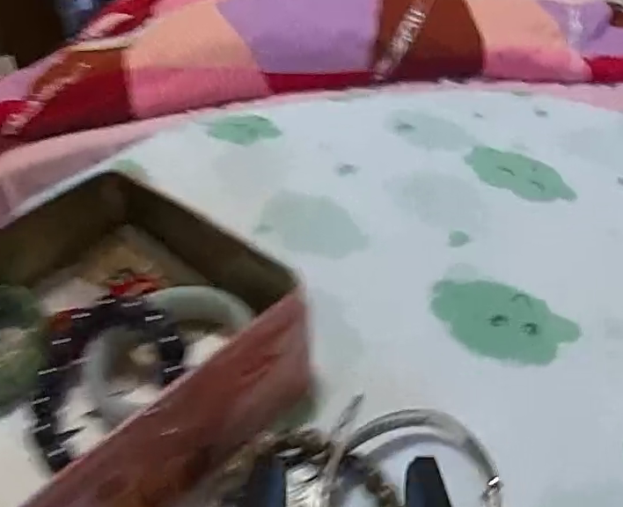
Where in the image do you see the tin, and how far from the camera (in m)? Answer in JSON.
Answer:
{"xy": [142, 485], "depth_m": 0.151}

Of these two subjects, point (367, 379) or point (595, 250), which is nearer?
point (367, 379)

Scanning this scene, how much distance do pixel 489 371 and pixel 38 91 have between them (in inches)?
34.35

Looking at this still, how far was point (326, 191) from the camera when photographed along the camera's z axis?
0.308 m

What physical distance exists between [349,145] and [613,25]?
868 mm

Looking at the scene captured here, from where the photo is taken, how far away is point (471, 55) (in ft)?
2.646

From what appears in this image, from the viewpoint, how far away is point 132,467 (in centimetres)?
14.5

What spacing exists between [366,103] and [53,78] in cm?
67.5

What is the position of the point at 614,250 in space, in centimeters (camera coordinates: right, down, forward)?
(15.4, -0.6, 24.6)

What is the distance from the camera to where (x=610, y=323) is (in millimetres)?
210

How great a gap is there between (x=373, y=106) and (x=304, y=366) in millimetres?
247

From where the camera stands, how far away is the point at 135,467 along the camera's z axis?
146 millimetres

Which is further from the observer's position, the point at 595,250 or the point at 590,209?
the point at 590,209

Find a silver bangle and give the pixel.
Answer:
[424,441]

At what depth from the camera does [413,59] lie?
80.3cm

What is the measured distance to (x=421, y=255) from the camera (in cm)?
25.8

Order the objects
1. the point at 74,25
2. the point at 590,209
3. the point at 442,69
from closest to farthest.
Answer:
the point at 590,209 → the point at 442,69 → the point at 74,25

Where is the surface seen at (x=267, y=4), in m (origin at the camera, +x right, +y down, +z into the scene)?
(-0.074, -0.414, 0.825)

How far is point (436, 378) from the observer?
20.1cm
